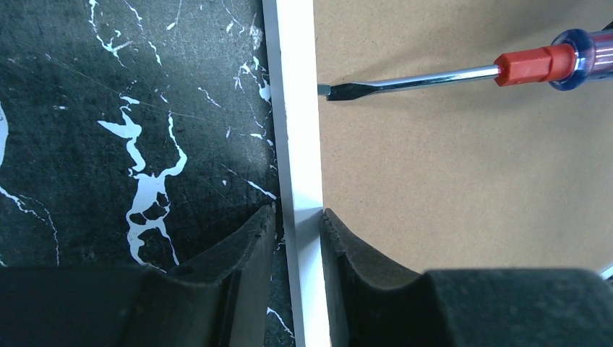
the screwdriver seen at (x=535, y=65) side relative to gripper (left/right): Right.
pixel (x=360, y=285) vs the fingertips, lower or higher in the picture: Lower.
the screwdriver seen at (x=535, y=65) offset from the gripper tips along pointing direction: 1.2 in.
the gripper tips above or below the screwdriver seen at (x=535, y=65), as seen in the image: Below.
